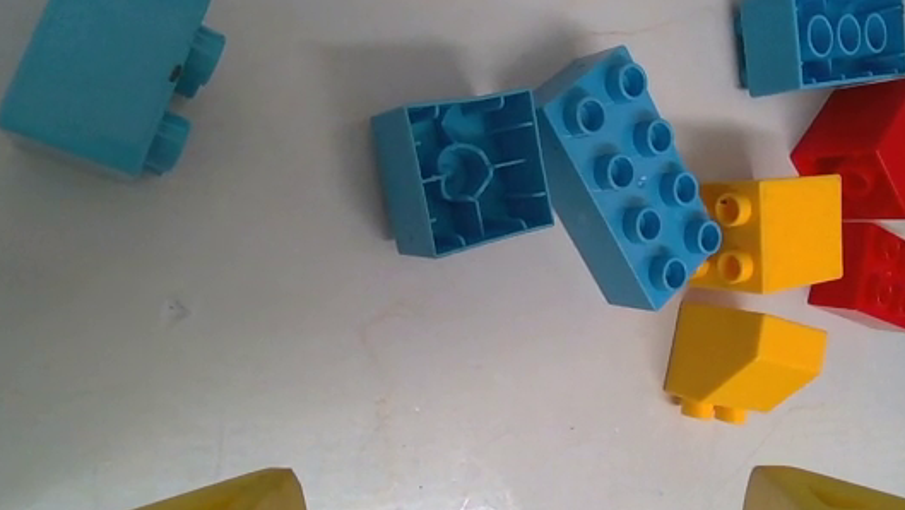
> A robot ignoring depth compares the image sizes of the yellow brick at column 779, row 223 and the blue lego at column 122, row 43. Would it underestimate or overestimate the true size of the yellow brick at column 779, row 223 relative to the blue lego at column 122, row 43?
Underestimate.
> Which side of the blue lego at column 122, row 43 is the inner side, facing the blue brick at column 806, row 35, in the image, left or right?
Right.
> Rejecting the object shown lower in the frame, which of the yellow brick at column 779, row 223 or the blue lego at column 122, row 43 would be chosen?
The blue lego.
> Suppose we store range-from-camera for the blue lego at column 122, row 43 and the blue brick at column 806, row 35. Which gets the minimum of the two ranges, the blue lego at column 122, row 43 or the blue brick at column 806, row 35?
The blue lego.
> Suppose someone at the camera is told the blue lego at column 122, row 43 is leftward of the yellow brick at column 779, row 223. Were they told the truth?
Yes.
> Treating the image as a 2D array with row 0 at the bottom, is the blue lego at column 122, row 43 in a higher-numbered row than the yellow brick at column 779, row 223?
Yes.
